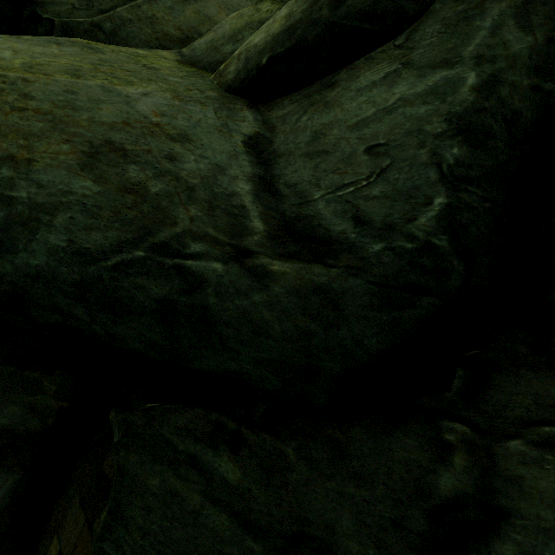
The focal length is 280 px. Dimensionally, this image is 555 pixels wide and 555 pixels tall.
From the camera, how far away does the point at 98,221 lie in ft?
3.25

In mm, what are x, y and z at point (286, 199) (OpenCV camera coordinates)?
(36, -307, 1086)

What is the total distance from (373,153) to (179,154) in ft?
2.44

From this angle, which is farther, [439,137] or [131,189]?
[131,189]

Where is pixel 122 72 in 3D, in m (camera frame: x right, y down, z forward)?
(-0.76, -1.00, 1.36)

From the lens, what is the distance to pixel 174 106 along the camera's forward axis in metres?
1.22

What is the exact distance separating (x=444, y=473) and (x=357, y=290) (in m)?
0.78

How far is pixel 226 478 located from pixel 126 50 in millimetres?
2333

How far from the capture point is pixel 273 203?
1.07 meters

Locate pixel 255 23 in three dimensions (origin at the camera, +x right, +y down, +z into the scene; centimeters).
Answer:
(-12, -138, 151)

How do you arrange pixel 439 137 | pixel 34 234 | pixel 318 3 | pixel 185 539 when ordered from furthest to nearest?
1. pixel 185 539
2. pixel 318 3
3. pixel 34 234
4. pixel 439 137

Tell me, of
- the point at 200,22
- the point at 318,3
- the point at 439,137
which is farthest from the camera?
the point at 200,22

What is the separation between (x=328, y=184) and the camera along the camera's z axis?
1.03m

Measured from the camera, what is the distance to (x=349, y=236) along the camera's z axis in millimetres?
935

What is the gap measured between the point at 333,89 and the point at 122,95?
905 mm

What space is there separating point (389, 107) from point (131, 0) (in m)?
2.40

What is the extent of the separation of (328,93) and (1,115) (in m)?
1.30

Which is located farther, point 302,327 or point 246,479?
point 246,479

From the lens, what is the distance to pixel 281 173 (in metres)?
1.13

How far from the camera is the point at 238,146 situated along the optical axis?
116 centimetres

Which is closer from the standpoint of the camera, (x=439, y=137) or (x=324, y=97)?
(x=439, y=137)

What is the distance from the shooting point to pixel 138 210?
3.28ft

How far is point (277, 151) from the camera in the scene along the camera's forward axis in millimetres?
1176
